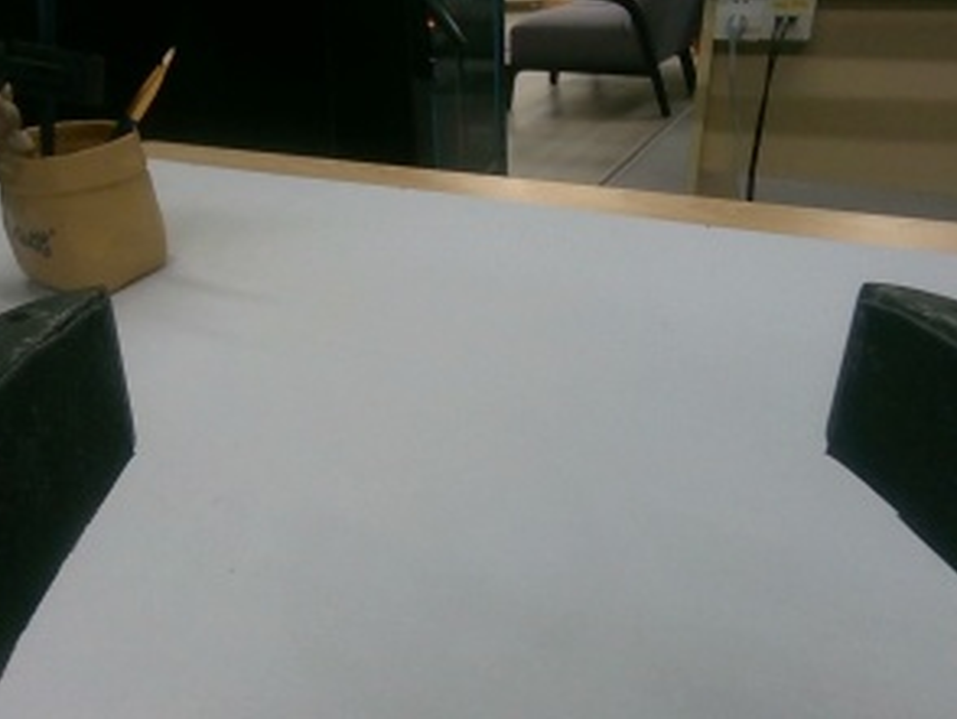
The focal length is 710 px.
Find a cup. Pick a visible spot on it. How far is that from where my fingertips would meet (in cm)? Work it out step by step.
Where the fingertips would meet: at (485, 369), depth ~ 11.2 cm
Cup: at (83, 206), depth ~ 35.3 cm
Forward = object depth - fingertip depth = 35.3 - 11.2 = 24.1 cm
Right of the fingertips ~ -18.2 cm
Down from the fingertips ~ -6.8 cm
Total distance = sqrt(forward**2 + right**2 + down**2) = sqrt(24.1**2 + (-18.2)**2 + (-6.8)**2) = 31.0 cm
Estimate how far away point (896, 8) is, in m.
1.238
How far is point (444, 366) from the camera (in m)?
0.296
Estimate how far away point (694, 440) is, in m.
0.243
